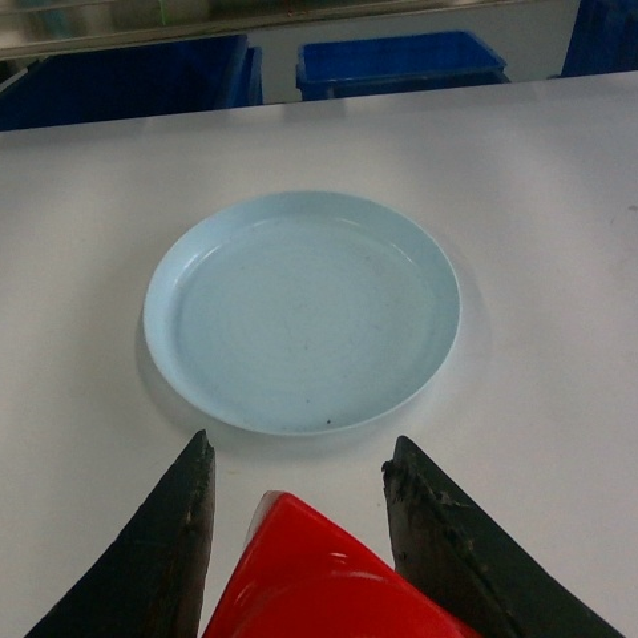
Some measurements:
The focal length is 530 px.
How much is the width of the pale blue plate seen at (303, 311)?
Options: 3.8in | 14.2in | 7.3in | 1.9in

7.3in

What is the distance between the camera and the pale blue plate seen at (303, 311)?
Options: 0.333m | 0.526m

0.333m

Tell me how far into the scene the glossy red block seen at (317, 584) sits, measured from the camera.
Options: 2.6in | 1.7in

2.6in

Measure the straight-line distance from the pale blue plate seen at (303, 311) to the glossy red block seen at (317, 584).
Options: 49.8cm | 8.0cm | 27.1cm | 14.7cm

27.1cm

